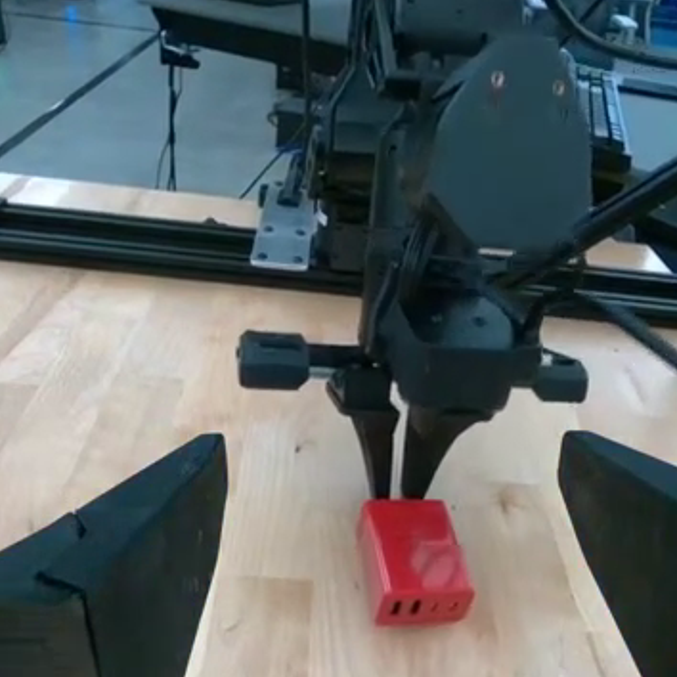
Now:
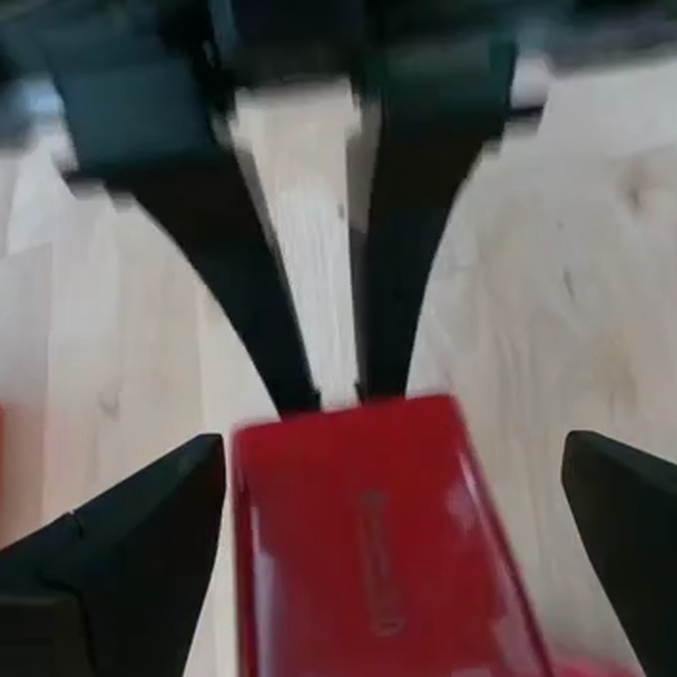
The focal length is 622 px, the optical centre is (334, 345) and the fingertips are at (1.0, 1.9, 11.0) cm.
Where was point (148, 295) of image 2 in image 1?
[111, 456]
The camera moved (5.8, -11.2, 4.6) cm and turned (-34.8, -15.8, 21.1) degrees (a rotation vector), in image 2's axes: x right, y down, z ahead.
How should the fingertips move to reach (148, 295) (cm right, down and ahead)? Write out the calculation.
Match in image 1: (111, 456)
Lens distortion: small
Without the rotation = (111, 456) rotated by (34.8, 15.8, -21.1) degrees = (269, 115)
Parallax in y = 115 − 295 = -180 px
Pixels from centre = 115 − 345 = -230 px
Depth = (focal length × move down − pixels from centre × move ahead) ÷ parallax = (622 × (-11.2) − (-230) × 4.6) ÷ (-180) = (-6966.4 − (-1058)) ÷ (-180) = -5908.4 ÷ (-180) = 32.8 cm
Right of the camera = (x − centre x) × depth ÷ focal length = (148 − 334) × 32.8 ÷ 622 = -9.8 cm
Down from the camera = (y − centre y) × depth ÷ focal length = (295 − 345) × 32.8 ÷ 622 = -2.6 cm
Offset = (right, down, depth) − fingertips = (-9.8, -2.6, 32.8) − (1.0, 1.9, 11.0) = (-10.8, -4.5, 21.8) cm
Would the fingertips close on that exact spot? no
